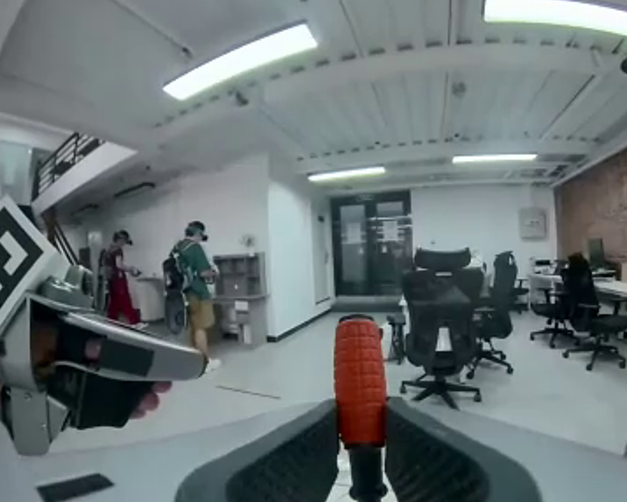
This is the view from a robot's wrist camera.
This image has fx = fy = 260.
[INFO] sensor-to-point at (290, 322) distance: 3.79 meters
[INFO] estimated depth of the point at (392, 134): 3.18 meters
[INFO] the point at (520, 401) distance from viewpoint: 1.37 meters
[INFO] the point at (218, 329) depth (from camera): 3.46 meters
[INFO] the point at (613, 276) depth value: 1.99 meters
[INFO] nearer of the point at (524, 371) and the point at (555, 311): the point at (524, 371)
